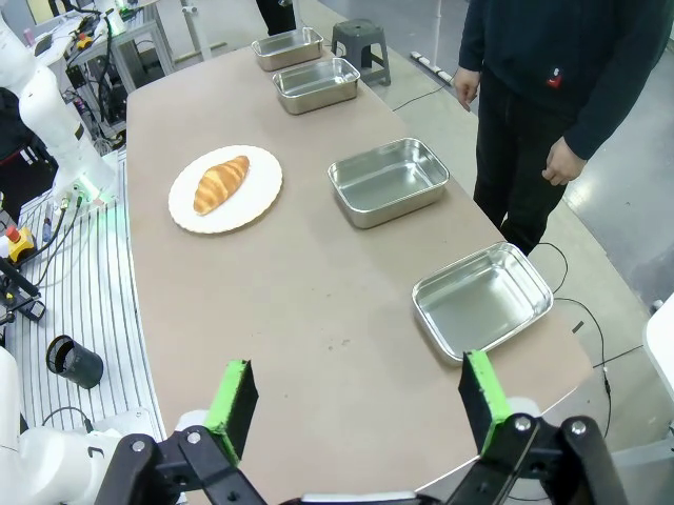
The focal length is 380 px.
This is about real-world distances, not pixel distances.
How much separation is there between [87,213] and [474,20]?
3.787 feet

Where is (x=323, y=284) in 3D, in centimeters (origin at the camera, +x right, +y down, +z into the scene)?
(-2.1, 3.7, 56.6)

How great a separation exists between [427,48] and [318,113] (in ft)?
7.442

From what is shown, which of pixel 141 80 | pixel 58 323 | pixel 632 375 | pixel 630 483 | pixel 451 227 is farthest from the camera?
pixel 141 80

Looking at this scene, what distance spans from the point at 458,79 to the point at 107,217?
1036 millimetres

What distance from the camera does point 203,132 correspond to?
0.802 metres

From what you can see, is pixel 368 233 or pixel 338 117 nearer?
pixel 368 233

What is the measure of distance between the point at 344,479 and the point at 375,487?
0.039 metres

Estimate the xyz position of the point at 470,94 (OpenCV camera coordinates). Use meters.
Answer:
(0.373, -0.467, 0.958)

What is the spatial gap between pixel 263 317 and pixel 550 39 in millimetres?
752

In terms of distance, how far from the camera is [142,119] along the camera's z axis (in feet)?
2.857

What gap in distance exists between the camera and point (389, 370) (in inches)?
19.21

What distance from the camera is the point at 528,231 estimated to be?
1.111 meters

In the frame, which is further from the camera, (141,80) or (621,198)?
(141,80)

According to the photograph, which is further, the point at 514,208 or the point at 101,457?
the point at 514,208

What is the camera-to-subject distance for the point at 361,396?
47.2 centimetres

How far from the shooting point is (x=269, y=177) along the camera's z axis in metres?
0.685

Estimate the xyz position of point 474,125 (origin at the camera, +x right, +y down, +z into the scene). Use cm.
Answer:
(82.4, -81.1, 210.1)

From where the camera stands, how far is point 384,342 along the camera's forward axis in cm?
50.9

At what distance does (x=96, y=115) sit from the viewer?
78.22 inches

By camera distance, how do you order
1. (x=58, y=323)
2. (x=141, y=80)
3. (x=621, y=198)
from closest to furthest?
(x=58, y=323) < (x=621, y=198) < (x=141, y=80)

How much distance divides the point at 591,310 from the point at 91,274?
5.945ft

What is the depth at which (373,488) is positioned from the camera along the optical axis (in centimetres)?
40.5
